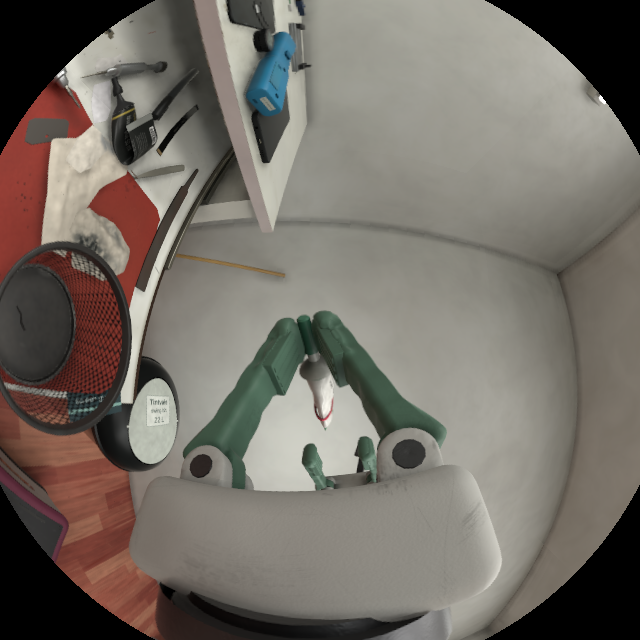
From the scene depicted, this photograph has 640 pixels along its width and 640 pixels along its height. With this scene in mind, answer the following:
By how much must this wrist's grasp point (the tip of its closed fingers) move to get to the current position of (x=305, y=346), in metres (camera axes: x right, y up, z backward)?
(-0.002, -0.007, 0.005)

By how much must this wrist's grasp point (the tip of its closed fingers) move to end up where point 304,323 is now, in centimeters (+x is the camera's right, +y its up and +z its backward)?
(-0.2, 0.7, 1.3)

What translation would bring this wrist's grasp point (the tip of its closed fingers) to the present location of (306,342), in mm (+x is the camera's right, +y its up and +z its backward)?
(-1, -4, 7)

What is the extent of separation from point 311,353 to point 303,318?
2.3 centimetres

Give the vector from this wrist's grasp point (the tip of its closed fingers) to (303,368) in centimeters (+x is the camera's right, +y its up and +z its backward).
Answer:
(-0.4, -2.3, -0.2)

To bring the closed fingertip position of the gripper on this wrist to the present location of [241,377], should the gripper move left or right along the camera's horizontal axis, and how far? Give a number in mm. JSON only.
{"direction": "left", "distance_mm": 30}

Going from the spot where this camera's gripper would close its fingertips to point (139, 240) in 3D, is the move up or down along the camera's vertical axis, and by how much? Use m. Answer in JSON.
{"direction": "up", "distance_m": 0.093}

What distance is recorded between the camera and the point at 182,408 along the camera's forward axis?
26.01 inches

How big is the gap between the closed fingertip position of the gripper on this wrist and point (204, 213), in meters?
0.295

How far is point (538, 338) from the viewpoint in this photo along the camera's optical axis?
72.0cm

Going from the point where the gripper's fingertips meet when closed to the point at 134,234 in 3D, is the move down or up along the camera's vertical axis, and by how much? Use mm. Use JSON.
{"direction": "up", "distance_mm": 97}

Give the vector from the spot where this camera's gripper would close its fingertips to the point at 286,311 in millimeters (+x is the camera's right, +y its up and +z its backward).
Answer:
(-114, 39, -640)

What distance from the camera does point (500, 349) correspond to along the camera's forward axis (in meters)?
0.713

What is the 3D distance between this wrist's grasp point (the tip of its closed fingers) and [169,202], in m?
0.246

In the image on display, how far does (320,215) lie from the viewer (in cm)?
86.9

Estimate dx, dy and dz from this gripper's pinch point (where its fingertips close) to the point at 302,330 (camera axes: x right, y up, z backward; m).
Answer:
(-0.003, 0.003, 0.011)

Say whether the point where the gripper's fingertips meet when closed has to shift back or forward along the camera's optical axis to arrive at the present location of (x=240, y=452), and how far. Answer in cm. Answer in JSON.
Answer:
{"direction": "back", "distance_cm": 6.3}

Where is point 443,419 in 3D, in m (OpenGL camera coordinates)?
(0.448, -0.361, -0.641)
